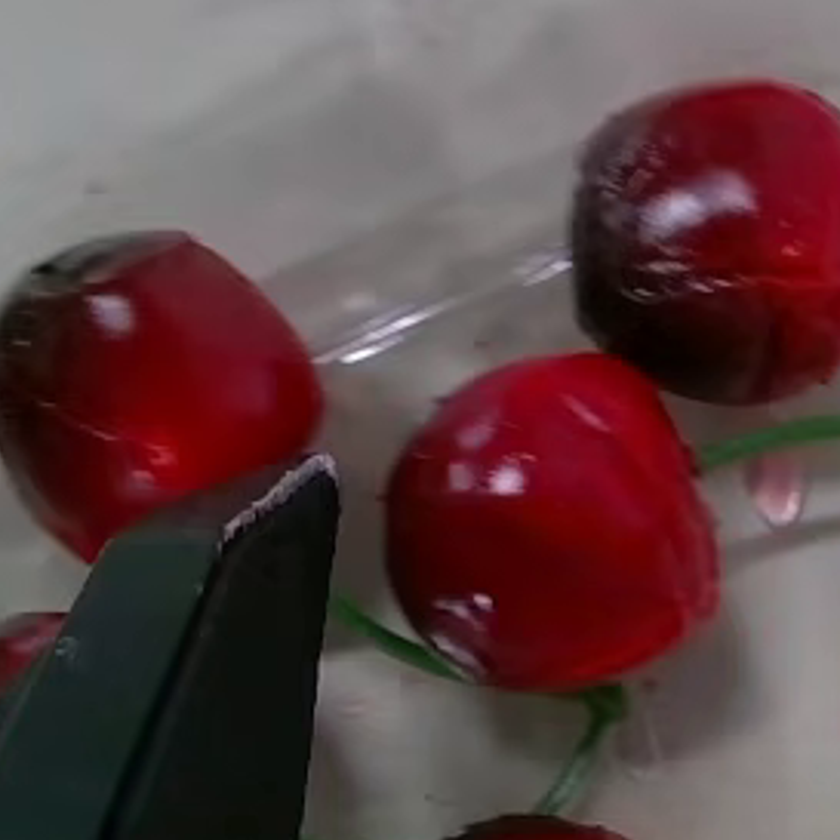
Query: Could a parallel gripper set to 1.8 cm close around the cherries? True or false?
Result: false
